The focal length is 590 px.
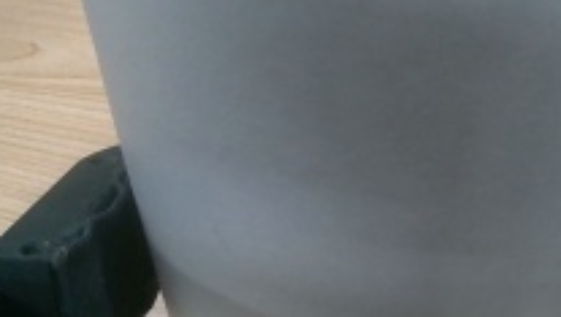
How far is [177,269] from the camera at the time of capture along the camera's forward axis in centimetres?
7.3

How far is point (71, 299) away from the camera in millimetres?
69

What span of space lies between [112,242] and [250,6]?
0.137ft

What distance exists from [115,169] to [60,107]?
133 millimetres

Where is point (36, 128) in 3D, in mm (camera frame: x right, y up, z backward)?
(-81, 10, -201)

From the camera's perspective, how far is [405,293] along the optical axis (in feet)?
0.197

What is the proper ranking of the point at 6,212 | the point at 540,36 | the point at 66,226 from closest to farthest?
the point at 540,36, the point at 66,226, the point at 6,212

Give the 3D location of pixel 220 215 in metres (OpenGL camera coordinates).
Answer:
(-0.006, -0.006, -0.062)

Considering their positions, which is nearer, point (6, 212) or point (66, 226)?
point (66, 226)

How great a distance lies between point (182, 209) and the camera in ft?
0.216

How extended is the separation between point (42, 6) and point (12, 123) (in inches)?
3.10

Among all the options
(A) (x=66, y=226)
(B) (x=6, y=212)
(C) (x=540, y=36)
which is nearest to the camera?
(C) (x=540, y=36)

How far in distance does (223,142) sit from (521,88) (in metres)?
0.027

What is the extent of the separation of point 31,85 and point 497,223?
0.654 feet

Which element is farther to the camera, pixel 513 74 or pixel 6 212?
pixel 6 212

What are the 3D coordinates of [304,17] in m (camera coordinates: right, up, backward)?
(0.002, 0.011, -0.047)

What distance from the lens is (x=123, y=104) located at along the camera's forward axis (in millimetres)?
65

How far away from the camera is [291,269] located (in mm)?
62

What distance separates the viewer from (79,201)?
77 mm

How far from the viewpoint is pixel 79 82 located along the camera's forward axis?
217mm

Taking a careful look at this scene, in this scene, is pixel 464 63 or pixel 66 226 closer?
pixel 464 63

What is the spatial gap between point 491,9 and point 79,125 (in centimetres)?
17.6

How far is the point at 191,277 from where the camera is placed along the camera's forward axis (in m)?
0.072
